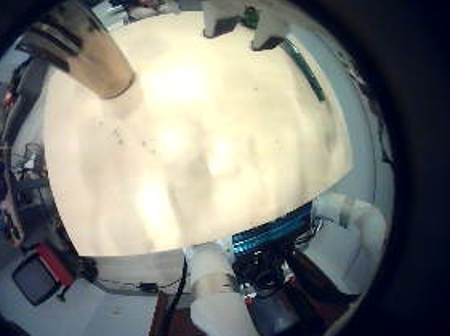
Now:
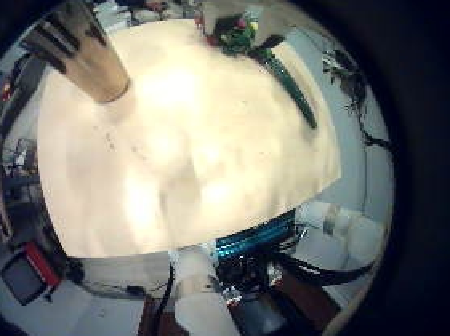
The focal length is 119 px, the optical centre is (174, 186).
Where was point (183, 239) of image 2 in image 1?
[197, 235]
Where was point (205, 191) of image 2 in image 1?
[219, 184]
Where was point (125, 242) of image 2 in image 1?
[138, 240]
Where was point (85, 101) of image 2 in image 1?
[90, 98]
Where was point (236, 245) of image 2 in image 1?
[252, 240]
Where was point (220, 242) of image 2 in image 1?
[236, 238]
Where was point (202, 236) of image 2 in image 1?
[217, 231]
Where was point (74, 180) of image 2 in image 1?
[84, 179]
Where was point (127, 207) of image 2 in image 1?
[138, 204]
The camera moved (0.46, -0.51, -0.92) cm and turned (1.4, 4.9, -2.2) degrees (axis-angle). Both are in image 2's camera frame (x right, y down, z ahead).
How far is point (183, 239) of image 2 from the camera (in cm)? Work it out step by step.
In image 1: (197, 235)
Lens distortion: small
With the camera's turn undone = (197, 235) rotated by (-1.4, -4.9, 2.2) degrees = (185, 238)
Parallax in x = 185 - 183 = 2 px, too small to triangulate
Estimated depth ≈ 27.1 cm
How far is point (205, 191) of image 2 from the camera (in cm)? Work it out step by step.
In image 1: (219, 184)
Lens distortion: small
With the camera's turn undone = (219, 184) rotated by (-1.4, -4.9, 2.2) degrees = (208, 188)
Parallax in x = 208 - 205 = 3 px, too small to triangulate
Estimated depth ≈ 25.5 cm
